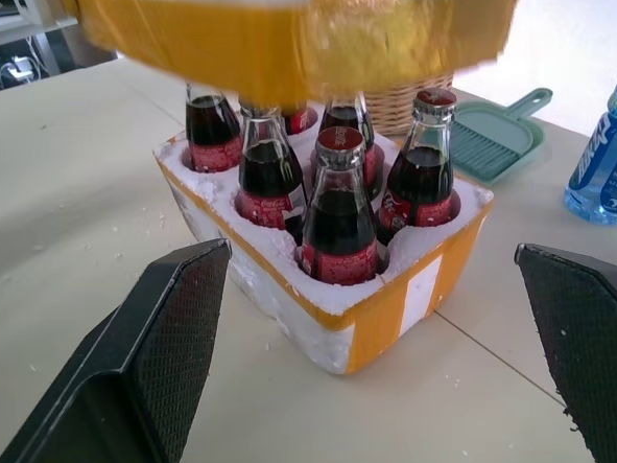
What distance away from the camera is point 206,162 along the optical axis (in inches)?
14.01

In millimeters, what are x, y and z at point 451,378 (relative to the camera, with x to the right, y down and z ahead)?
(114, 117, 323)

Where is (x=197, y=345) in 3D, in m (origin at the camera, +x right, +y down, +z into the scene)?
(-0.021, 0.022, 0.080)

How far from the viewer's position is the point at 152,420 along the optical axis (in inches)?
2.41

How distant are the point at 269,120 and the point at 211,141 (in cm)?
8.7

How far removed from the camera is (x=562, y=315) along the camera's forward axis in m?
0.082

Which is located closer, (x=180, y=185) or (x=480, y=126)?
(x=180, y=185)

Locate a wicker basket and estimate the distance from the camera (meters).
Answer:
(402,101), 0.532 meters

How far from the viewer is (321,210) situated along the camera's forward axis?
246 mm

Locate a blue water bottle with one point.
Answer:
(616,149)

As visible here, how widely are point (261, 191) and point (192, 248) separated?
0.685 feet

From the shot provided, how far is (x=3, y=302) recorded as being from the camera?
395 millimetres

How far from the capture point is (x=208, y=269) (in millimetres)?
87

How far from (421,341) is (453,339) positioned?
28mm

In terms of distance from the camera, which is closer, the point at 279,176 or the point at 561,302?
the point at 561,302

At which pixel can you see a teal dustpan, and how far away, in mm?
[495,139], 552 mm

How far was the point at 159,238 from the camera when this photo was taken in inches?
17.84

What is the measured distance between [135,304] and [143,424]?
0.018m

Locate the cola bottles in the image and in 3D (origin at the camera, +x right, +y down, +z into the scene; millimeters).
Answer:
[339,208], at (19, -13, 242)

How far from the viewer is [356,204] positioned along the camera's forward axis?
24.4cm

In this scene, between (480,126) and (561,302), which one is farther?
(480,126)
